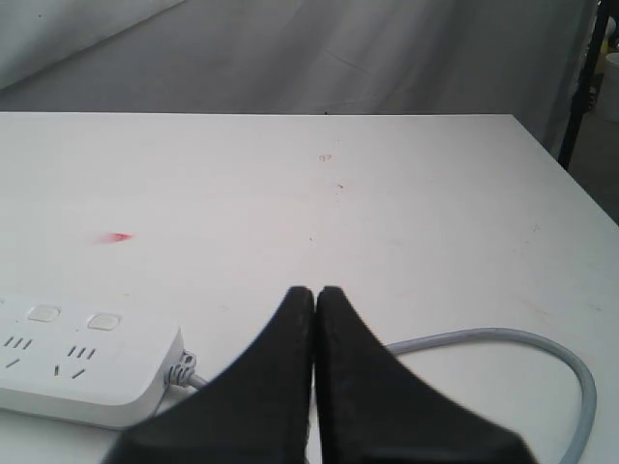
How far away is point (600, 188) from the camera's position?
2002 mm

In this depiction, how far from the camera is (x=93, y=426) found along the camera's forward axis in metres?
0.29

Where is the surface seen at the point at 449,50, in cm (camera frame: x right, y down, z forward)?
(27.6, -31.4, 94.0)

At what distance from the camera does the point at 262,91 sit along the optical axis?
95.4 cm

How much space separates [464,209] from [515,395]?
21.8cm

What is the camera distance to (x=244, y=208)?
48.2 cm

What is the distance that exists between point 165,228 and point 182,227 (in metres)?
0.01

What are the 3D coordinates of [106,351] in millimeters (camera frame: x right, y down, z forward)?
(-123, 86, 294)

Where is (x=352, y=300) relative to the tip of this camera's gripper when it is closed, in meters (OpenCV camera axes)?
(0.033, 0.037, 0.257)

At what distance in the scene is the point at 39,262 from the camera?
0.41 m

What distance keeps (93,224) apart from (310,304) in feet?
1.32

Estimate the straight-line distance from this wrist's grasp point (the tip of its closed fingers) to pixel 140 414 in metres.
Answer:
0.20

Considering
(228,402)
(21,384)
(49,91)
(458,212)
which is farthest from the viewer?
(49,91)

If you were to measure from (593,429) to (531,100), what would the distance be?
2.804 feet

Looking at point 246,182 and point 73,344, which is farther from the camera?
point 246,182

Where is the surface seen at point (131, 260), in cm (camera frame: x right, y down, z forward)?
(-15.2, 4.3, 41.1)

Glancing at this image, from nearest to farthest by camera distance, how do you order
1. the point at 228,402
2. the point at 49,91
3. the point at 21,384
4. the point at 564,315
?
the point at 228,402 < the point at 21,384 < the point at 564,315 < the point at 49,91

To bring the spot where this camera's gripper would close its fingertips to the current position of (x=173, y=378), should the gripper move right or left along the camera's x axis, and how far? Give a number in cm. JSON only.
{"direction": "left", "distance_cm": 8.5}

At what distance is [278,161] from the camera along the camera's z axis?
1.849ft

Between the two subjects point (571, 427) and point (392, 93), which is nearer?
point (571, 427)

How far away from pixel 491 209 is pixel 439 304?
161 mm

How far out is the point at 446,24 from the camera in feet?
3.00

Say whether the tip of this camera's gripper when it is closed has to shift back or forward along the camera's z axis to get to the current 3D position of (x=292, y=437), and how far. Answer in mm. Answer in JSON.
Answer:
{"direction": "back", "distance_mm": 65}

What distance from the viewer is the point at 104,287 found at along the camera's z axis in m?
0.38

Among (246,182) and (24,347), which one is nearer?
(24,347)

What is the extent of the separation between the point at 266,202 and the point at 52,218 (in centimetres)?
20.4

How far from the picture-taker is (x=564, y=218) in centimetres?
47.7
